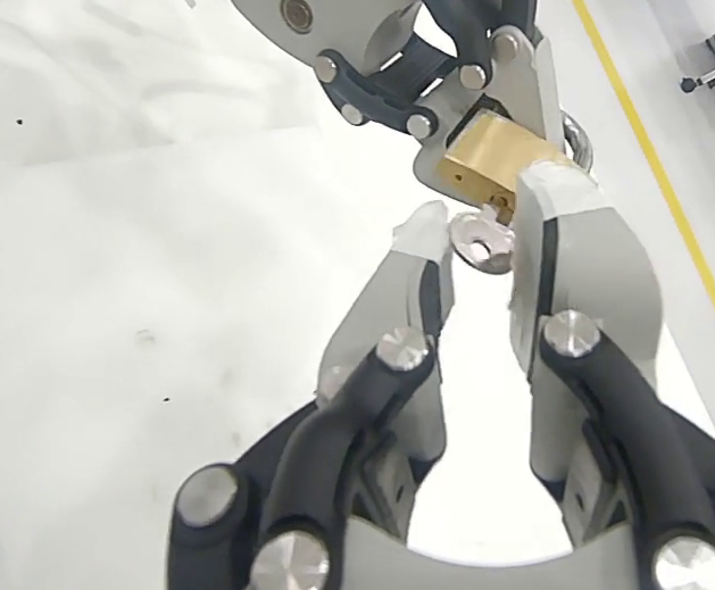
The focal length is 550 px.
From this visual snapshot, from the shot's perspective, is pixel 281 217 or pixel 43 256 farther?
pixel 281 217

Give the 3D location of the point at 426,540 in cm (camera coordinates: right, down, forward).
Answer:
(4.2, 14.1, 33.0)

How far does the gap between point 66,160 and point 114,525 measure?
0.169 meters

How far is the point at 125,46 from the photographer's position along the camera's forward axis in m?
0.310

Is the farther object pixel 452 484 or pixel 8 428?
pixel 452 484

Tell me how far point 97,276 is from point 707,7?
3952 mm

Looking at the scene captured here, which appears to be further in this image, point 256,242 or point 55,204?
point 256,242

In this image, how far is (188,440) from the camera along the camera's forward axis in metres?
0.284

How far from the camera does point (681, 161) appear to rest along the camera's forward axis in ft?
6.924

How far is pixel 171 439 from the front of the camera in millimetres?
281

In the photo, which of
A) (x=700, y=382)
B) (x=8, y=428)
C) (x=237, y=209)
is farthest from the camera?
(x=700, y=382)

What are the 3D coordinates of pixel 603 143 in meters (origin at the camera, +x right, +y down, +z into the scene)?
(0.905, -0.544, 1.820)

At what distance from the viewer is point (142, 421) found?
0.912ft

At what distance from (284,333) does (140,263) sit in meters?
0.081

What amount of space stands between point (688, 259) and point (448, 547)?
203.5 centimetres

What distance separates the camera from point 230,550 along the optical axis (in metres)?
0.077

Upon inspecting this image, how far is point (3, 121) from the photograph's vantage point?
0.277 meters

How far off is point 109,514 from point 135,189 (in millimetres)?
151

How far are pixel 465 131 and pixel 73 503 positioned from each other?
224mm

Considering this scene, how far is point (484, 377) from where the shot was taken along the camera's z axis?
376 mm

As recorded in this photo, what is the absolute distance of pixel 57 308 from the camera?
10.73 inches

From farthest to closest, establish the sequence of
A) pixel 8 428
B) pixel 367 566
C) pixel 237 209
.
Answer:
pixel 237 209 > pixel 8 428 > pixel 367 566

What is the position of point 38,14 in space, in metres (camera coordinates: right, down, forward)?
(-0.167, -0.145, 0.292)
